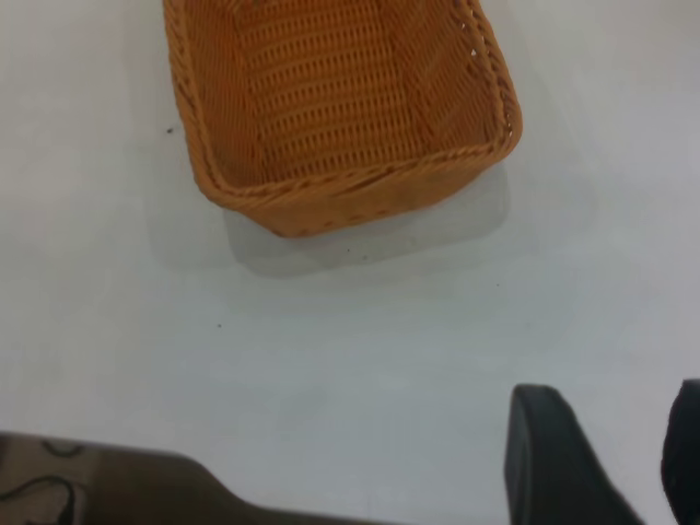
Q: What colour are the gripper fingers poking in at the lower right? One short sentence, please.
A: The gripper fingers are black.
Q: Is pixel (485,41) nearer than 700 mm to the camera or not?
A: yes
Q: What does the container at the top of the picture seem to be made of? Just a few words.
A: Woven wicker or wicker-like plastic
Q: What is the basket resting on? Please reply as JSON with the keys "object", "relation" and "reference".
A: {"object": "basket", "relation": "on", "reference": "pale flat surface"}
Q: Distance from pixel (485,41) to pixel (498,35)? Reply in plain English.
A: That's roughly 125 mm.
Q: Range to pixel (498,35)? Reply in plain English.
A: Roughly 545 mm.
